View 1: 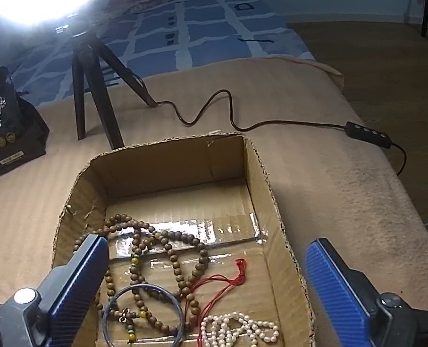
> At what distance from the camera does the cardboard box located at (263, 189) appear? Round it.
Approx. 0.24 m.
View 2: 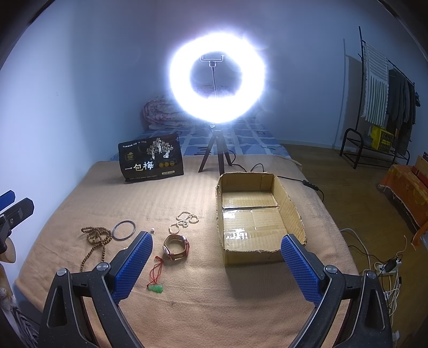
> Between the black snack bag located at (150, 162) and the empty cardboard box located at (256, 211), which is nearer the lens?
The empty cardboard box.
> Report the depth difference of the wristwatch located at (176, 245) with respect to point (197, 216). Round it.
Approx. -0.08 m.
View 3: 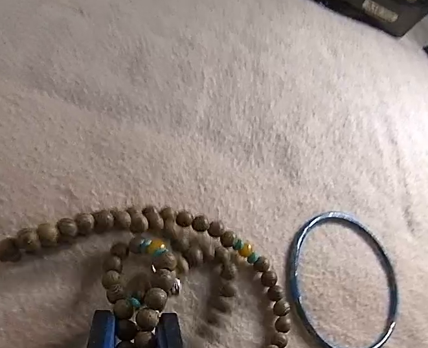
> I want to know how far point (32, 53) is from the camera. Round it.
Approx. 0.17 m.
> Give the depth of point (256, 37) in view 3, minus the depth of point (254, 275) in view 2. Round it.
-0.04 m.
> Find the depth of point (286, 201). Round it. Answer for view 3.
Approx. 0.18 m.
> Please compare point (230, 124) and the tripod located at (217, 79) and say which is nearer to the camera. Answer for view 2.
The tripod located at (217, 79).
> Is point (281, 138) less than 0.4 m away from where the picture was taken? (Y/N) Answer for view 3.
Y.
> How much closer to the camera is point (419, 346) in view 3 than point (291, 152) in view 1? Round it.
0.16 m.
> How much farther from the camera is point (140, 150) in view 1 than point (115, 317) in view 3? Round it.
0.16 m.
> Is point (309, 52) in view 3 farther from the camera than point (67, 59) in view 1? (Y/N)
N.
